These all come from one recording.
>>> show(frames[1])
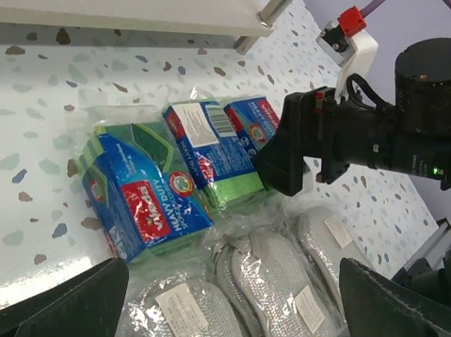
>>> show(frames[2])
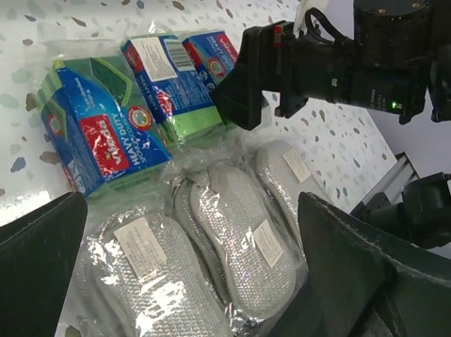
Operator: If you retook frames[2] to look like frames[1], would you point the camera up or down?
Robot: up
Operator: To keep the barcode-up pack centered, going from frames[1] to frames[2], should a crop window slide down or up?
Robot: up
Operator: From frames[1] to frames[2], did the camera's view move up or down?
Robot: down
